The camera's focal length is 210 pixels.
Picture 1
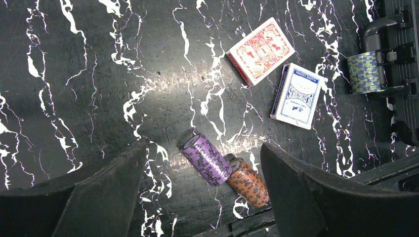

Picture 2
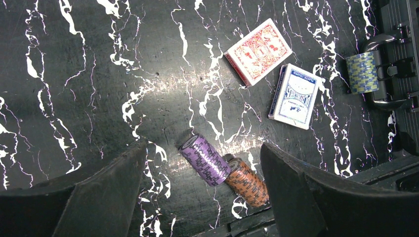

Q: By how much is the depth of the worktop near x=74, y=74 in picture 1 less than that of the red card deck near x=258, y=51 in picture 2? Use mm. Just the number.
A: 48
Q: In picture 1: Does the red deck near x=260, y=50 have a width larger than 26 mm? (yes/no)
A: Yes.
